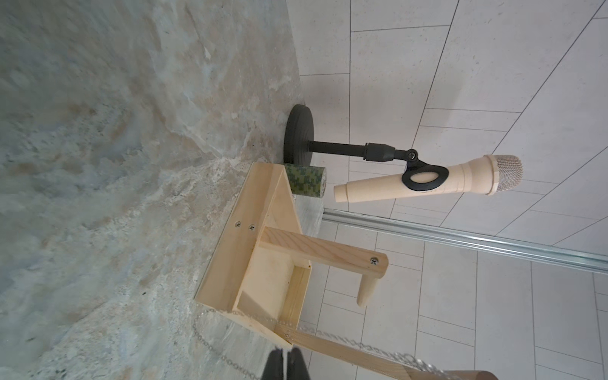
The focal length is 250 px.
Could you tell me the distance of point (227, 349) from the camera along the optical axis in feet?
0.89

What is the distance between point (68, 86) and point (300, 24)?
33.6cm

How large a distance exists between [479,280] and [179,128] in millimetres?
807

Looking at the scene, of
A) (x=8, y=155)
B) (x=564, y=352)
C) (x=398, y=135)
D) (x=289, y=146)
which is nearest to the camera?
(x=8, y=155)

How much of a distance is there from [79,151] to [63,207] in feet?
0.08

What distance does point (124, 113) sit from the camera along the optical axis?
0.13m

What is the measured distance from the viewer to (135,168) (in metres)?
0.14

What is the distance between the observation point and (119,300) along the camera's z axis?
13.7cm

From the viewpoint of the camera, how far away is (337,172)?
0.63m

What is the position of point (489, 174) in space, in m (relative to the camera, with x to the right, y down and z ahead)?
(0.230, -0.016, 0.338)

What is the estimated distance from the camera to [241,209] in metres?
0.25

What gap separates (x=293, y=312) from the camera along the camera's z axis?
44.5 centimetres

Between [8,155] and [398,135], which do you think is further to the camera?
[398,135]

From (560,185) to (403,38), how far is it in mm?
405

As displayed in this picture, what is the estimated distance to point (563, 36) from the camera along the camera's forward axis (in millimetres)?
330

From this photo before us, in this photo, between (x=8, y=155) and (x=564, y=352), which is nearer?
(x=8, y=155)

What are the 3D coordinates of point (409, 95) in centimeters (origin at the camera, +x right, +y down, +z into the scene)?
(16.5, -13.7, 43.1)
